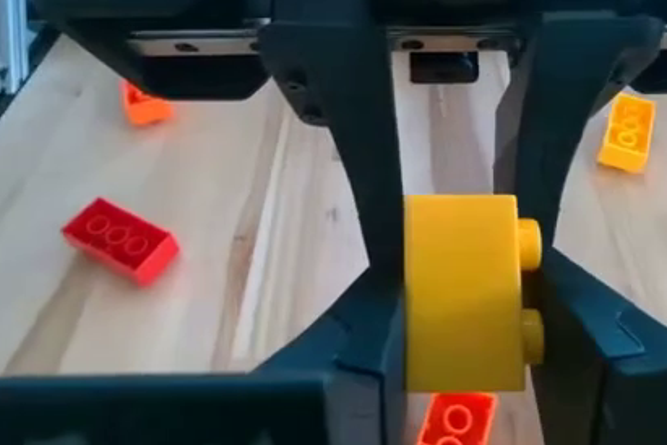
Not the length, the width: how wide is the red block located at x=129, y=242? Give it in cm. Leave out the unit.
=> 3.5
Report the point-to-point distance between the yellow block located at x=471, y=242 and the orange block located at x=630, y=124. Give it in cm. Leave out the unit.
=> 36.5
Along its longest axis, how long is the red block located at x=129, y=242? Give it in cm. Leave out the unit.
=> 6.8
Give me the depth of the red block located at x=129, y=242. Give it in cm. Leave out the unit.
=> 32.4
